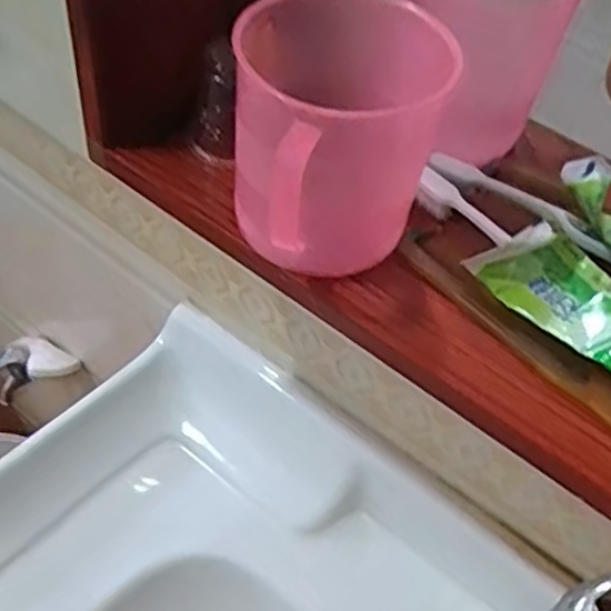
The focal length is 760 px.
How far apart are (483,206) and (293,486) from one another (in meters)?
0.298

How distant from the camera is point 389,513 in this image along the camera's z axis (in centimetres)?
61.0

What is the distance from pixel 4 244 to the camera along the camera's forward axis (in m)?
1.183

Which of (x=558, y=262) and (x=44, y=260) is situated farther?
(x=44, y=260)

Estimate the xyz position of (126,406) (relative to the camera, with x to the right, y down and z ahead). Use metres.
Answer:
(-0.153, 0.086, 0.633)

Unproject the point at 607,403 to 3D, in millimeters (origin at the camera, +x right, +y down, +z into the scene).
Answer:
(130, 43, 335)

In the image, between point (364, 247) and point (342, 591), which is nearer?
point (364, 247)

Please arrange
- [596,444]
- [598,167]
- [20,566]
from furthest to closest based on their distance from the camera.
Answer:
[20,566]
[598,167]
[596,444]

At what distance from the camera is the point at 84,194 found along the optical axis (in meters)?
0.702

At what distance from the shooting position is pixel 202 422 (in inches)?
25.26

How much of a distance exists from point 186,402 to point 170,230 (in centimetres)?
14.6

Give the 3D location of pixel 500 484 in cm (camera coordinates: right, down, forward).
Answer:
(13.5, 12.5, 52.6)

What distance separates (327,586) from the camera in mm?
594

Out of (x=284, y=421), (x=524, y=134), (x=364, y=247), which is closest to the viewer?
(x=364, y=247)

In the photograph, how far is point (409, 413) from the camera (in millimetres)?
559

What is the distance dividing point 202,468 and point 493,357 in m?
0.331

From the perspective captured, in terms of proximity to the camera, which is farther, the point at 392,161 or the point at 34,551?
the point at 34,551

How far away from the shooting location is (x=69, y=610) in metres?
0.546

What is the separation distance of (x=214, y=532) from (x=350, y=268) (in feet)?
1.037

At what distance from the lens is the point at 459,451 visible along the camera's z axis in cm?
53.9

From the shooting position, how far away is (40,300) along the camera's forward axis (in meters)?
1.243

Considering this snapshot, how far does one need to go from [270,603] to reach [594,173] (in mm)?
395

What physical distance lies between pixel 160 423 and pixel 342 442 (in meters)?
0.158
